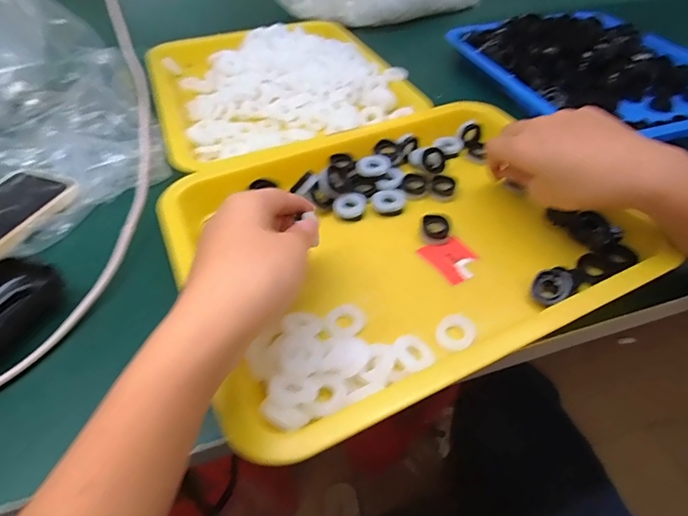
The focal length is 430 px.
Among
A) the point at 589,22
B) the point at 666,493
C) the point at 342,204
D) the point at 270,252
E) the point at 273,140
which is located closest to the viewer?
the point at 270,252

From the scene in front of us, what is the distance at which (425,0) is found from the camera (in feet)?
2.204

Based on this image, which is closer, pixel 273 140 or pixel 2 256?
pixel 2 256

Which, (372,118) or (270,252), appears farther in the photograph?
(372,118)

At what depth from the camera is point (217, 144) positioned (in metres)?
0.454

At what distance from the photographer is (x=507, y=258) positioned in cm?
32.5

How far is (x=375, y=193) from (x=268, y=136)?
150 mm

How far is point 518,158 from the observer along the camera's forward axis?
0.307m

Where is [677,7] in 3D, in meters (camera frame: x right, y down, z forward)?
(0.699, -0.524, 0.864)

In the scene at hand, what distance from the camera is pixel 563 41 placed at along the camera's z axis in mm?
530

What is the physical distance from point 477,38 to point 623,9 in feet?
1.957

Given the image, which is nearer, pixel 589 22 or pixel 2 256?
pixel 2 256

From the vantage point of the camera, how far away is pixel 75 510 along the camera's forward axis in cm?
14.2

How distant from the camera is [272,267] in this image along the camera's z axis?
0.205 meters

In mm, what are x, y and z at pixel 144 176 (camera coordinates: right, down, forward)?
(-179, -74, 404)

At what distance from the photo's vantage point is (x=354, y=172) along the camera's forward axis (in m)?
0.384

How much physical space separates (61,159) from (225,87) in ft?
0.605

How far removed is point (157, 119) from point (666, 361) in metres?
0.927

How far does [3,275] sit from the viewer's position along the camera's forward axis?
1.080ft

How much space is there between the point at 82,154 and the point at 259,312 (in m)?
0.333

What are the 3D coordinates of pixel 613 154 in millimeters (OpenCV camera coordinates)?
(170, -65, 263)

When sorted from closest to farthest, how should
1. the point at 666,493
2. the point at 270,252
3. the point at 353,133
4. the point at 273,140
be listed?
the point at 270,252 < the point at 353,133 < the point at 273,140 < the point at 666,493

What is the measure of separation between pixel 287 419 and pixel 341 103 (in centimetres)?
35.9
